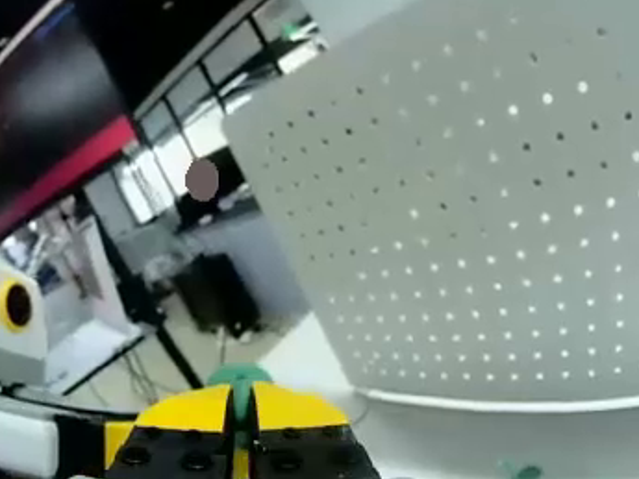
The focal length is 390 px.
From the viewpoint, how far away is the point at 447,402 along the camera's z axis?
1.307 ft

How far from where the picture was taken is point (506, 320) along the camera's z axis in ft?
1.001

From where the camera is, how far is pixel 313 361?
1.960 ft

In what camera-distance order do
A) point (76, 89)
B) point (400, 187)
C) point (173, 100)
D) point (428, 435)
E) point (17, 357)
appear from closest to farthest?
point (17, 357) < point (400, 187) < point (428, 435) < point (76, 89) < point (173, 100)

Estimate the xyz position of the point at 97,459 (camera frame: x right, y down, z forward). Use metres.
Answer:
(-0.080, 0.089, 0.117)

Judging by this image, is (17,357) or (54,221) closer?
(17,357)

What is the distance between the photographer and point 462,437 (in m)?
0.344

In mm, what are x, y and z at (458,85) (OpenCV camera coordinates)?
(96, -98, 237)

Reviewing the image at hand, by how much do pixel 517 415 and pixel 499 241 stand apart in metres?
0.195

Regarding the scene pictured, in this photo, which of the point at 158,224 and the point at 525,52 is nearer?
the point at 525,52

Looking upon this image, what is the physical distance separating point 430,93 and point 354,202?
0.119 metres

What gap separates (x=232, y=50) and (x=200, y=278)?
2850 millimetres

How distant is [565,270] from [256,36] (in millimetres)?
4219

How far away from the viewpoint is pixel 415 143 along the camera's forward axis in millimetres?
277

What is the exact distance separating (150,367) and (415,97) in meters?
2.983

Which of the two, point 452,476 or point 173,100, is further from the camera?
point 173,100

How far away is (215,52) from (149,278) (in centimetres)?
290.5

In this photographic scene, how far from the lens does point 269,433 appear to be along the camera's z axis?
0.082 m

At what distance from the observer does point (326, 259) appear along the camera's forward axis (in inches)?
15.45

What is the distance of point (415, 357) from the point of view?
38.9 cm

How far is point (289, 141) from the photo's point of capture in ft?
1.120

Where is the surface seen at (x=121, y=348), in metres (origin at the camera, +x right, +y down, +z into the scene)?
(-0.366, 0.218, 0.660)

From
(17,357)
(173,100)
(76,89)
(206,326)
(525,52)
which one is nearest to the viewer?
(17,357)
